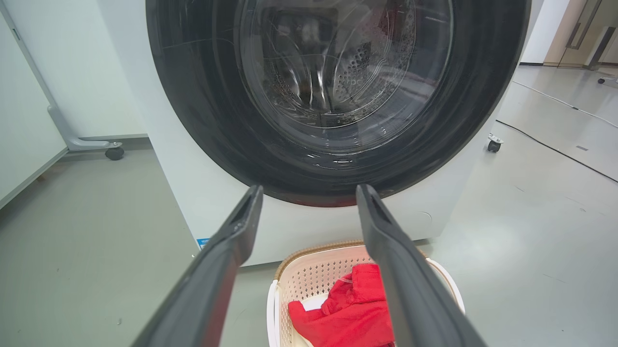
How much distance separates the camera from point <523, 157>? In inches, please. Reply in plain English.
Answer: Point <523, 157> lies at roughly 44.4 inches from the camera.
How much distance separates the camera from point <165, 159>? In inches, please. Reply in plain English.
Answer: Point <165, 159> lies at roughly 15.1 inches from the camera.
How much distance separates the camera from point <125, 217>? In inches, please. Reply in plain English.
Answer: Point <125, 217> lies at roughly 28.7 inches from the camera.
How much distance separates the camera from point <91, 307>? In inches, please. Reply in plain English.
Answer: Point <91, 307> lies at roughly 19.7 inches from the camera.
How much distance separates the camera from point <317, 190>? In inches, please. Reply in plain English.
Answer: Point <317, 190> lies at roughly 16.2 inches from the camera.
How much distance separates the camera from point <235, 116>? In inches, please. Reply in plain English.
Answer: Point <235, 116> lies at roughly 13.4 inches from the camera.
